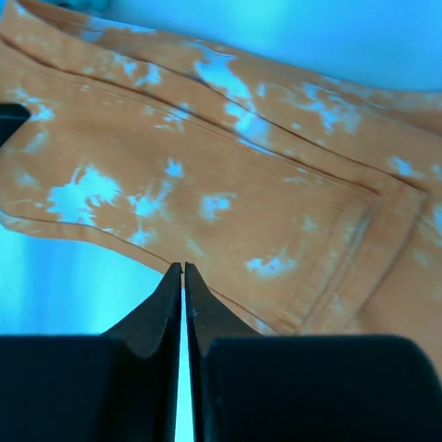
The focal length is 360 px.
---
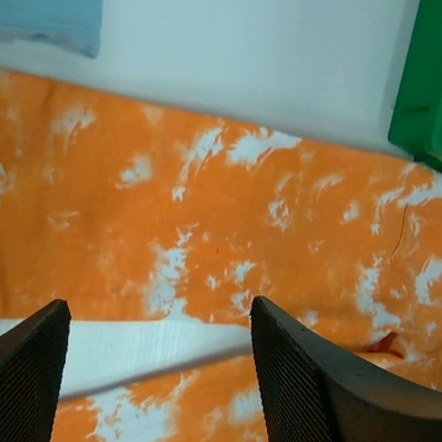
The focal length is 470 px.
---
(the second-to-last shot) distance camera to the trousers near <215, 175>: 11 in.
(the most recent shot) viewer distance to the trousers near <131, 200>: 14 in.
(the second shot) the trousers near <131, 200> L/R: Left.
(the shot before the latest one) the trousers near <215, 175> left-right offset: Right: 1 in.
